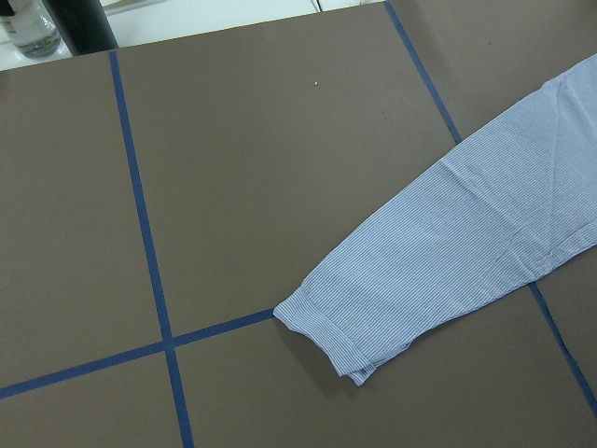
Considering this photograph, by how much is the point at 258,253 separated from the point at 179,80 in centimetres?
26.1

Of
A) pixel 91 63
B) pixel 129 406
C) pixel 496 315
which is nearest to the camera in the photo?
pixel 129 406

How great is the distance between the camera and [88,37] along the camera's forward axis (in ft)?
2.05

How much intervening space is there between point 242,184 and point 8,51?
1.519ft

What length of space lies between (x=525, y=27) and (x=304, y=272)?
0.51 metres

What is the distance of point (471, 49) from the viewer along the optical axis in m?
0.62

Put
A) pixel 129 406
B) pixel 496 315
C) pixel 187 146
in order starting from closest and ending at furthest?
pixel 129 406 < pixel 496 315 < pixel 187 146

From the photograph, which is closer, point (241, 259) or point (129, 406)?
point (129, 406)

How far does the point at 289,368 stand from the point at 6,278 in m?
0.31

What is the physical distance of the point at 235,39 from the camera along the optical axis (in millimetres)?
600

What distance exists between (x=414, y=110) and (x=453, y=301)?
25.7 centimetres

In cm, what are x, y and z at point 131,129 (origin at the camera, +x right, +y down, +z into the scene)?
(-20.6, -12.0, 53.4)

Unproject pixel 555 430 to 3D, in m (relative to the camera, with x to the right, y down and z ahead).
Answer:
(0.258, 0.205, 0.433)

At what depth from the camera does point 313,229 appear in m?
0.50

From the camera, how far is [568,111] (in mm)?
588

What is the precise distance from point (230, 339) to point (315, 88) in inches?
13.38

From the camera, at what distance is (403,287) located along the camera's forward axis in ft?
1.57

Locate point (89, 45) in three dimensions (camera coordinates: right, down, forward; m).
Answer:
(-0.307, -0.266, 0.634)

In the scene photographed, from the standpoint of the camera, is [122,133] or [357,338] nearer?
[357,338]

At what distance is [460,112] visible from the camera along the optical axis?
1.896ft

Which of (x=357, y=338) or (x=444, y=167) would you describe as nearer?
(x=357, y=338)

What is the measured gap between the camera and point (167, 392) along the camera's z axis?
1.392 feet

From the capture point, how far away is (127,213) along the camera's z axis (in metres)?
0.49
